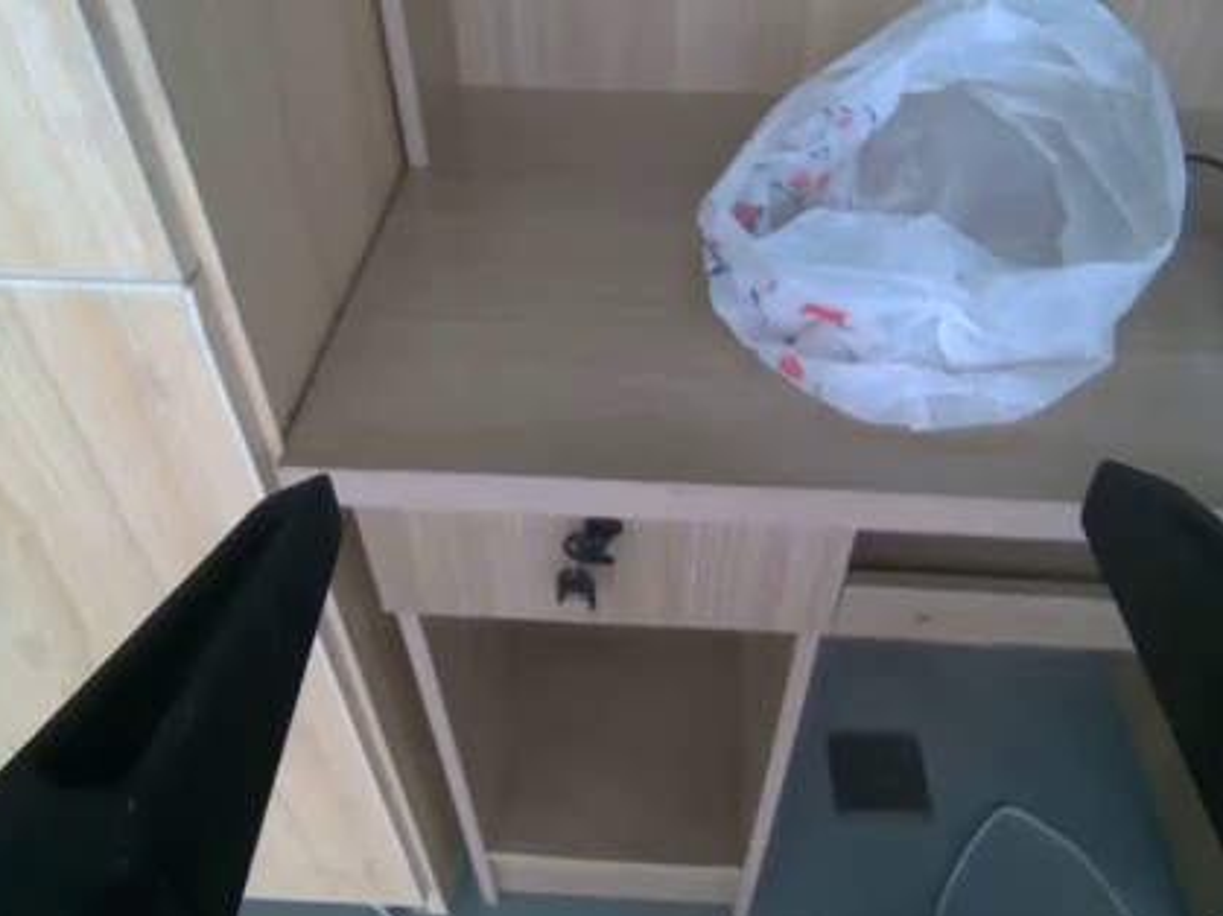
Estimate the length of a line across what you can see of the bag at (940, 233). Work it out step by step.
Real size: about 28.3 cm
Opposite edges: (759, 354), (1163, 86)
Size in the image = sqrt((1163 - 759)^2 + (354 - 86)^2) = 485 px
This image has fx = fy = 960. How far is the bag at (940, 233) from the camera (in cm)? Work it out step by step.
Distance from the camera = focal length * real size / size in the image = 960 * 28.3 / 485 = 56.0 cm
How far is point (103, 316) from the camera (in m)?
0.44
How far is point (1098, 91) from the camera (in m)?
0.57
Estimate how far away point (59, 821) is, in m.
0.08
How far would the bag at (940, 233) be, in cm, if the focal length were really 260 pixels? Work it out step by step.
Distance from the camera = focal length * real size / size in the image = 260 * 28.3 / 485 = 15.2 cm
